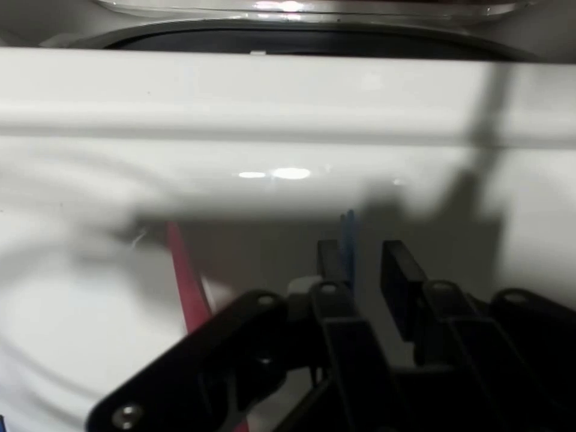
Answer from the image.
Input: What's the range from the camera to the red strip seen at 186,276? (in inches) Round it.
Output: 7 inches
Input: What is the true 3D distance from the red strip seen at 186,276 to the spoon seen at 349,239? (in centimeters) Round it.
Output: 7 centimeters
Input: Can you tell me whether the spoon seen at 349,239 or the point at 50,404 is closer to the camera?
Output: the spoon seen at 349,239
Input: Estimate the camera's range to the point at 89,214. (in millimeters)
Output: 185 millimeters
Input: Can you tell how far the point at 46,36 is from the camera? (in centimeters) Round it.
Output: 39 centimeters
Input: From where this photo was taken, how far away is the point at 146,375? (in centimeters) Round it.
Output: 9 centimeters
